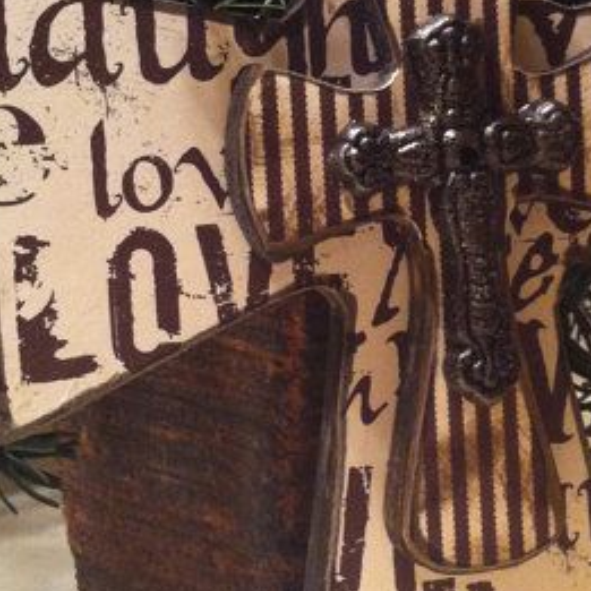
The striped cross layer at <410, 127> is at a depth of 0.629 m.
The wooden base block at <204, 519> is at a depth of 0.735 m.
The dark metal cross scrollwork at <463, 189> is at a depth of 0.629 m.
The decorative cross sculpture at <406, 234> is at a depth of 0.635 m.
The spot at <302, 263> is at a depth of 0.631 m.
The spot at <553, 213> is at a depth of 0.647 m.
